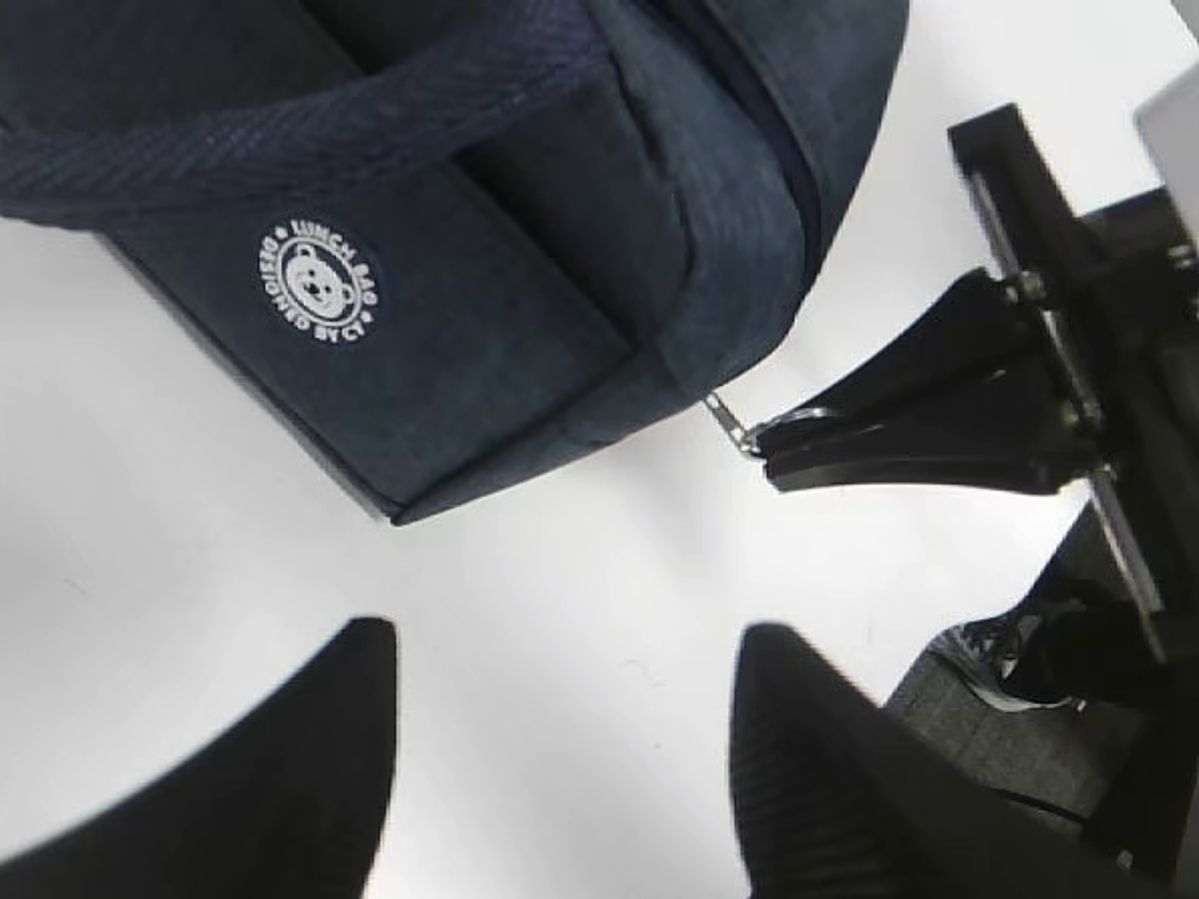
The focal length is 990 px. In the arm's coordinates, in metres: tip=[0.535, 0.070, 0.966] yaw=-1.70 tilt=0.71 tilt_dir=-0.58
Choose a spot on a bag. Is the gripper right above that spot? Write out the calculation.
Bag: pixel (477, 302)
Spot straight below the gripper: (329, 708)
Error right in the image ≈ 0.010 m
Error up in the image ≈ 0.088 m
Image right, in the arm's axes = (cos(yaw), sin(yaw)) = (cos(-1.70), sin(-1.70)) = (-0.129, -0.992)
Image up, in the arm's axes = (-sin(yaw), cos(yaw)) = (0.992, -0.129)
Move = error right · image right + error up · image up = 0.010 · (-0.129, -0.992) + 0.088 · (0.992, -0.129) = (0.086, -0.021) m
Goal = tip + move = (0.535, 0.070) + (0.086, -0.021) = (0.621, 0.049) m
Length of the move = √(0.086² + (-0.021)²) = 0.089 m
Lined up (within 0.02 m)? 0.089 ≥ 0.02, so no
